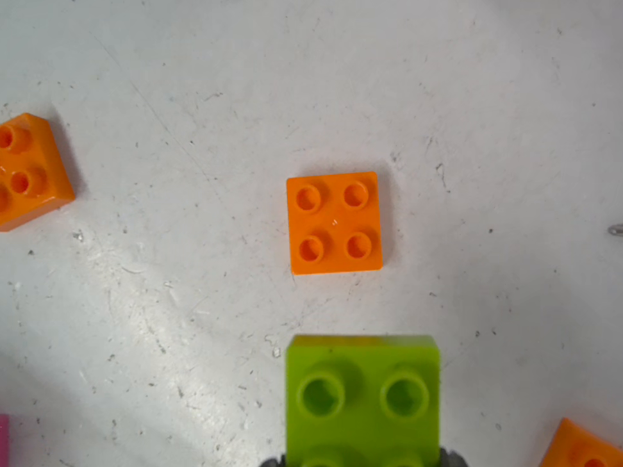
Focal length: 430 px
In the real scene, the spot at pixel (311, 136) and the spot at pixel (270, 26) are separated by 1.6 inches, point to point.
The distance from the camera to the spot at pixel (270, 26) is 6.4 inches.
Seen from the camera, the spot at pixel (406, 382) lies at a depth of 3.2 inches.
